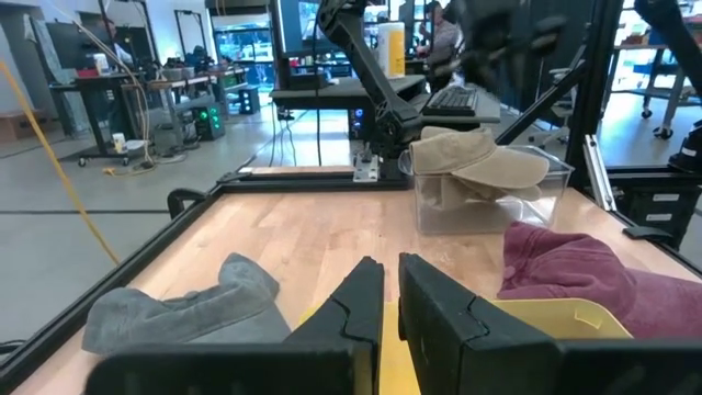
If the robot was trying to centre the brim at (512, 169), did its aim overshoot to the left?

yes

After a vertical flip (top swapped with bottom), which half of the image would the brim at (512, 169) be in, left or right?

right

